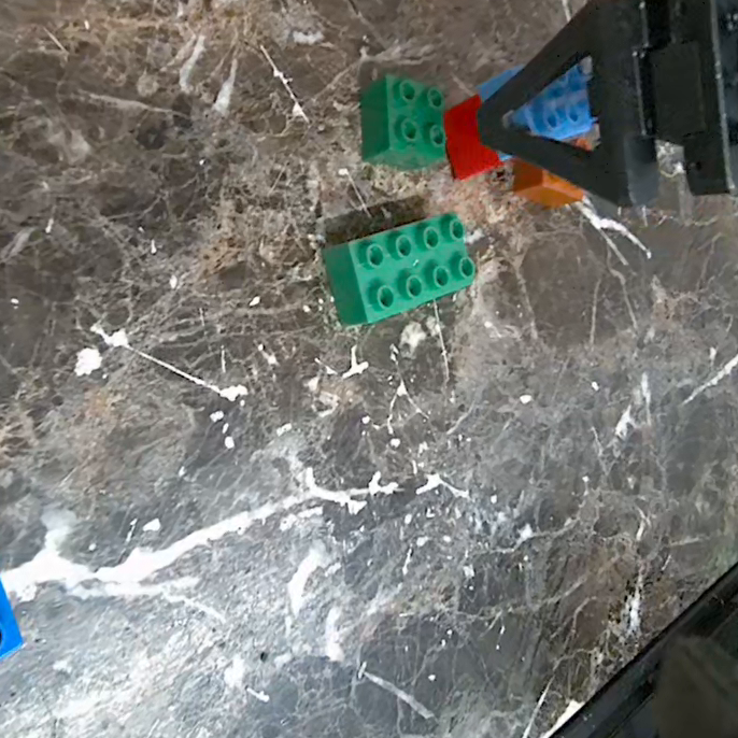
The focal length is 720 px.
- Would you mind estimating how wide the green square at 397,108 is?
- About 1.4 in.
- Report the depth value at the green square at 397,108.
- About 12.2 in.
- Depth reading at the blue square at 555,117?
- About 11.7 in.
